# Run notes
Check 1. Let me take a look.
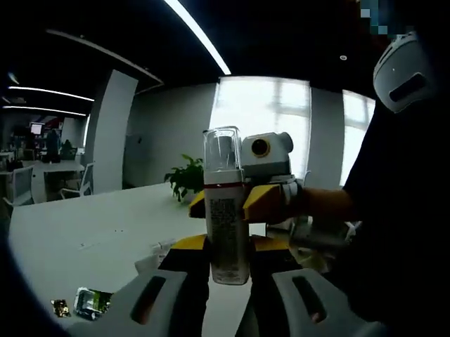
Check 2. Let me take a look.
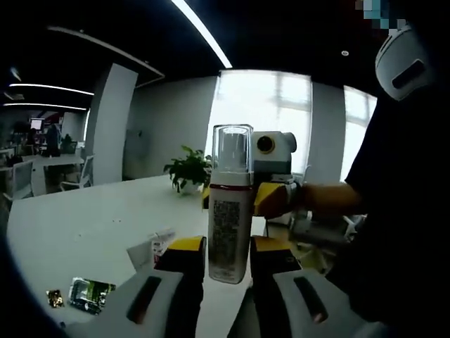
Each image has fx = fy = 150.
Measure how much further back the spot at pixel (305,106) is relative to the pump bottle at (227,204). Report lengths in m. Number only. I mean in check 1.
2.03
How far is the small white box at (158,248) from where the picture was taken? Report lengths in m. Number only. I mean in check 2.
0.26
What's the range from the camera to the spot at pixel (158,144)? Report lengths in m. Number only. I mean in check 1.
2.92
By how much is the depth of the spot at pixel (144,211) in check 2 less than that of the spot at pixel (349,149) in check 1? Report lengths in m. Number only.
1.21
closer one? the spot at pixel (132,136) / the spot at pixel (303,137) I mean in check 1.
spot at pixel (303,137)
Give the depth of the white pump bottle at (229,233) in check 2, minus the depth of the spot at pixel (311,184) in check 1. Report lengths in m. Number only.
-2.01
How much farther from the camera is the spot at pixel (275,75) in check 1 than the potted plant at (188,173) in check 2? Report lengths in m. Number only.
1.16
